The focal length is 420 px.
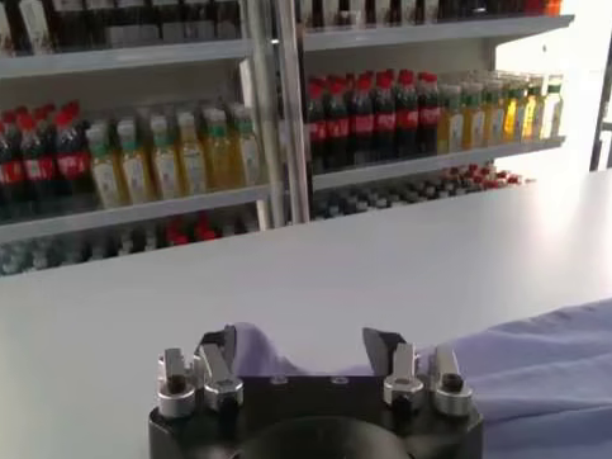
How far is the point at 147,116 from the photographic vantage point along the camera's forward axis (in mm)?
1191

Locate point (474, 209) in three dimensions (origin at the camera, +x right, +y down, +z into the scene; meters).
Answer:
(0.242, -0.028, 0.624)

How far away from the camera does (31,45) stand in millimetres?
884

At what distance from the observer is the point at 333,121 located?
1.136m

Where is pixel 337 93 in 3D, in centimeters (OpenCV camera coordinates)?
(8.2, -36.3, 113.1)

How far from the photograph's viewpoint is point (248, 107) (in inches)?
42.34

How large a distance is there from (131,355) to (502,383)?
0.283m

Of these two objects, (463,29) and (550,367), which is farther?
(463,29)

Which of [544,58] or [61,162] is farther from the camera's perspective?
[544,58]

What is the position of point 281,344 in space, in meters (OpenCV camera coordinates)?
(-0.021, 0.096, 0.350)

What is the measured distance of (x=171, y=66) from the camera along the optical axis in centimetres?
127.1

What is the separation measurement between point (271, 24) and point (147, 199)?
0.507 metres

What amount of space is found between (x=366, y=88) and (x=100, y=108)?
2.583 ft

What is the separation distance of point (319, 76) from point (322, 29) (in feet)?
1.058

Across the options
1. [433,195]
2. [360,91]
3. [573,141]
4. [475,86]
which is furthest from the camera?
[573,141]

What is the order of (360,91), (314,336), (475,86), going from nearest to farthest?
(314,336), (360,91), (475,86)

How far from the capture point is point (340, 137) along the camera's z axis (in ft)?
3.785

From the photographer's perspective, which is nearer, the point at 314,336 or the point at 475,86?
the point at 314,336

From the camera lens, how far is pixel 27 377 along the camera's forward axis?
31.9cm

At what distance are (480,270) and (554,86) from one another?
1.166 metres

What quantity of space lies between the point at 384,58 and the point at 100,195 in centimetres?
105.7

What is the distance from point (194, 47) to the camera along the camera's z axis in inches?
37.80

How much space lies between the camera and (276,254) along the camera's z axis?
514 mm
